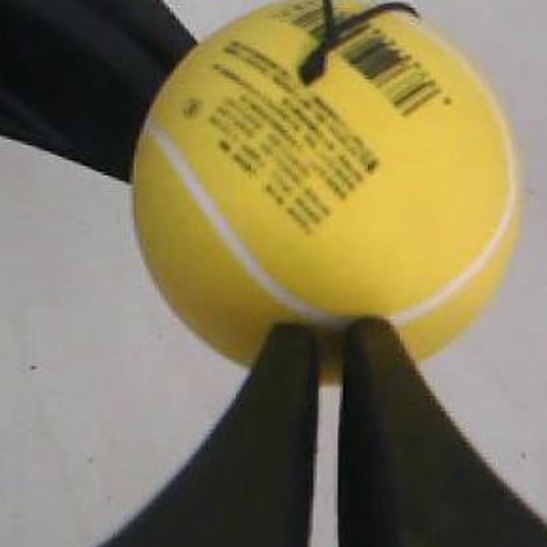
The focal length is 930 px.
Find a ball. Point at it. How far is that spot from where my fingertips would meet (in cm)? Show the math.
Where the fingertips would meet: at (327, 386), depth ≈ 12.0 cm
Ball: at (336, 198), depth ≈ 11.5 cm
Forward = object depth - fingertip depth = 11.5 - 12.0 = -0.5 cm
Right of the fingertips ≈ 0.1 cm
Down from the fingertips ≈ -2.5 cm
Total distance = √(forward² + right² + down²) = √((-0.5)² + 0.1² + (-2.5)²) = 2.6 cm
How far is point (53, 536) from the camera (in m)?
0.25
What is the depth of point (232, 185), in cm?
11.7
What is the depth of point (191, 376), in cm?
29.5
